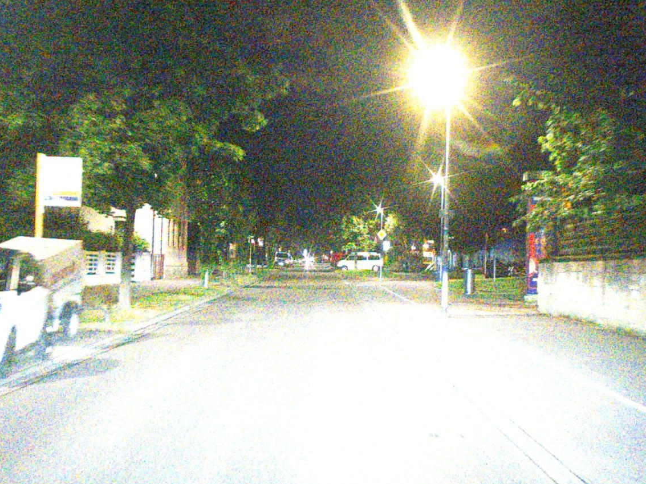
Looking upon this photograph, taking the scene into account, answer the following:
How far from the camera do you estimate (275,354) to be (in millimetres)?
14988

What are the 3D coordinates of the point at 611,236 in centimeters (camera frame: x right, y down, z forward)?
(623, -11, 1976)

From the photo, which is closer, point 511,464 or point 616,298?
point 511,464

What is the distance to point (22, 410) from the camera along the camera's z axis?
9263 millimetres

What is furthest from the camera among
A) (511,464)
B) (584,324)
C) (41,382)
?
(584,324)

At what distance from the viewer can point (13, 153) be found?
2497cm

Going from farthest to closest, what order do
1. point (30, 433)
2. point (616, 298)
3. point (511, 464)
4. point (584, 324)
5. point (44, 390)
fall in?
point (584, 324) → point (616, 298) → point (44, 390) → point (30, 433) → point (511, 464)

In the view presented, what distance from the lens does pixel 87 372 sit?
1243 centimetres

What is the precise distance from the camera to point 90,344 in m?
16.2

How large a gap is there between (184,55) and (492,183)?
5374 cm

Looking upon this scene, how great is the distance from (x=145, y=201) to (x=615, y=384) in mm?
14361

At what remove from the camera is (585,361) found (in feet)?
43.5

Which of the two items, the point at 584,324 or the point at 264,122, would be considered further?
the point at 264,122

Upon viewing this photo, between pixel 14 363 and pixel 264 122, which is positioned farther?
pixel 264 122

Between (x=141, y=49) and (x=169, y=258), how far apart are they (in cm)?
3471

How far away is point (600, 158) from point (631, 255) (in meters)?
3.07

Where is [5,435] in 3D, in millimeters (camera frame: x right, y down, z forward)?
(-2768, 1615, 8091)

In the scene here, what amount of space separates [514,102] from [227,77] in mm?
7167

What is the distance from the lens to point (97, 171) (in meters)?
19.2

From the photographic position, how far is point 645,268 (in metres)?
17.2

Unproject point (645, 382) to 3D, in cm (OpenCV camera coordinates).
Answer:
(389, 162, 1099)

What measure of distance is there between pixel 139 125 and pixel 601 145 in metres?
10.3

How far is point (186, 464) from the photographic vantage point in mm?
6948
